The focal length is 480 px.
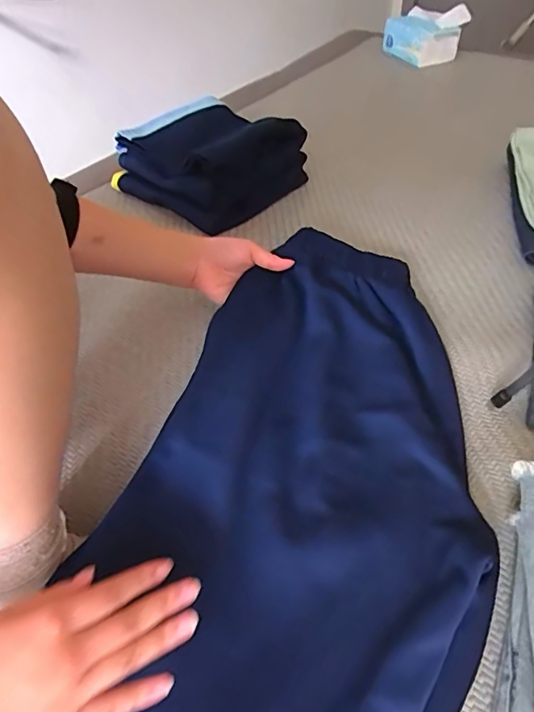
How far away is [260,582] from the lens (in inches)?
14.16

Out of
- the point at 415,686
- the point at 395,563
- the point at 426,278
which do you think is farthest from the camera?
the point at 426,278

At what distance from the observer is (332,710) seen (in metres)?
0.296

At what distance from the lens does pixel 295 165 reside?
69.8cm

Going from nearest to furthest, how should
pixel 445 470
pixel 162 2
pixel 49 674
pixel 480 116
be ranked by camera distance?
1. pixel 49 674
2. pixel 445 470
3. pixel 480 116
4. pixel 162 2

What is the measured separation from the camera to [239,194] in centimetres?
64.1

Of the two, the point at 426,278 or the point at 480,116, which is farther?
the point at 480,116

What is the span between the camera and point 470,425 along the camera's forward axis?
451 mm

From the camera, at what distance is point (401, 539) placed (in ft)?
1.175

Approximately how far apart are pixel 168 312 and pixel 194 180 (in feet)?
0.599

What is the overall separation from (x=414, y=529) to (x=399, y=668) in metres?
0.093

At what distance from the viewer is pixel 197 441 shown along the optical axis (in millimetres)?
433

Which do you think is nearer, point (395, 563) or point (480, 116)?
point (395, 563)

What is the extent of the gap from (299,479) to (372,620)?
12.4cm

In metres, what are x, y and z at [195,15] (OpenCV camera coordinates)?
(-0.222, -1.056, 1.493)

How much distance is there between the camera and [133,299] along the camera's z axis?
57.0 cm

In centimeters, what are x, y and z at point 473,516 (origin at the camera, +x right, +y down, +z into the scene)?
(15.4, 11.9, 35.7)

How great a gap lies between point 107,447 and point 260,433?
0.156 meters

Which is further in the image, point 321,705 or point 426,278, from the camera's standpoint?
point 426,278

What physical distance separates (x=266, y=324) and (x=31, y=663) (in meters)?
0.332

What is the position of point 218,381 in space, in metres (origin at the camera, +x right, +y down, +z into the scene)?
(-0.047, 0.024, 0.463)

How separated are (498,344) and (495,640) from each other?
0.944ft

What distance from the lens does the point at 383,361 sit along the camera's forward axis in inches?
18.20
